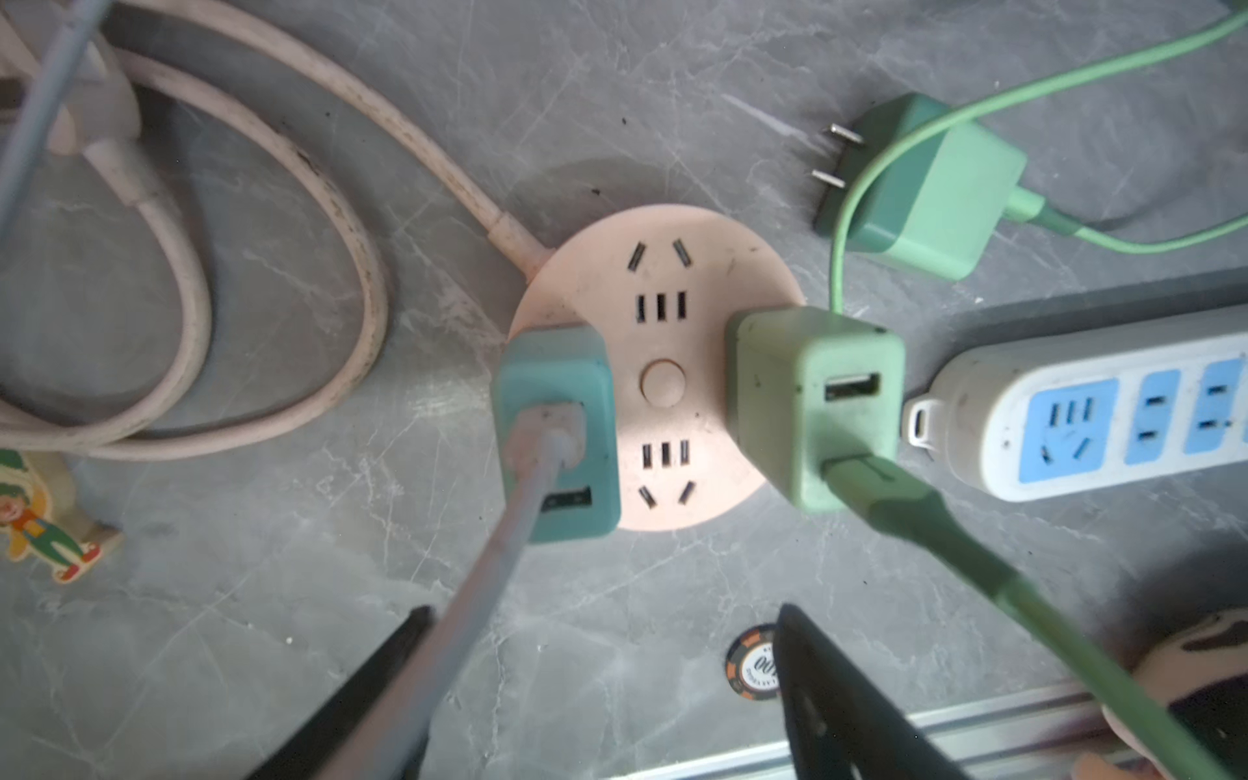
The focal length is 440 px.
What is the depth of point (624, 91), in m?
0.142
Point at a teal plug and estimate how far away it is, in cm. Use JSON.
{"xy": [553, 364], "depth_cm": 8.9}
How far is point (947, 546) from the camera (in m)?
0.070
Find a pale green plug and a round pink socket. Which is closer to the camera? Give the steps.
Pale green plug: at (803, 392), depth ≈ 9.4 cm
Round pink socket: at (665, 385), depth ≈ 13.7 cm
Depths: 9.4 < 13.7
Closer: pale green plug
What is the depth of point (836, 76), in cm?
14.6
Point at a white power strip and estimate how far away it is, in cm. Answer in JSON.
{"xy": [979, 405], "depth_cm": 15.7}
